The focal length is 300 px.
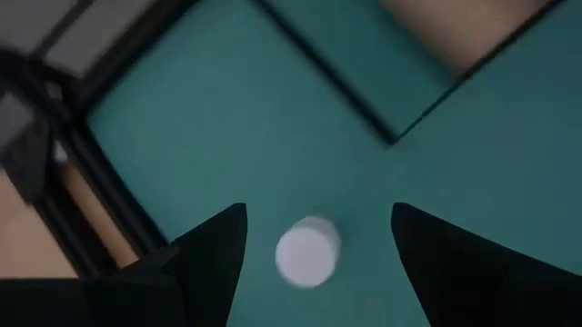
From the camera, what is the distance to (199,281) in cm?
6.7

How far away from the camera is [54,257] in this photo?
22.4 centimetres

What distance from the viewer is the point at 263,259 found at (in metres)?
0.21

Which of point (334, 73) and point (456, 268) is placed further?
point (334, 73)

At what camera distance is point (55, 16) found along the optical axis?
254mm

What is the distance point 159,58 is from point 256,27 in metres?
0.09

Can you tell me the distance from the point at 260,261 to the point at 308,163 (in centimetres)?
7.9

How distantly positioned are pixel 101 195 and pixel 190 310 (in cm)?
21.0

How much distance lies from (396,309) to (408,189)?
80mm

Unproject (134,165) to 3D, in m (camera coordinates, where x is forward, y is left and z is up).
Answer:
(0.235, 0.128, 0.000)

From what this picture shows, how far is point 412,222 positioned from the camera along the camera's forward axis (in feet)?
0.30

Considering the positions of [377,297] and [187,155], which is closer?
[377,297]

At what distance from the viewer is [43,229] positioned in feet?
0.74

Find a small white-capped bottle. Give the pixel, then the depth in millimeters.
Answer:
(308, 252), 144 millimeters

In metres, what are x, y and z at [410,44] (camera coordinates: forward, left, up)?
(0.208, -0.083, 0.086)

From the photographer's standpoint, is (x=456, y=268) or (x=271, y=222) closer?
(x=456, y=268)

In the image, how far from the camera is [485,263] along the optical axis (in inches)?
2.44

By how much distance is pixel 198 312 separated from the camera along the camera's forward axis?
0.07 m
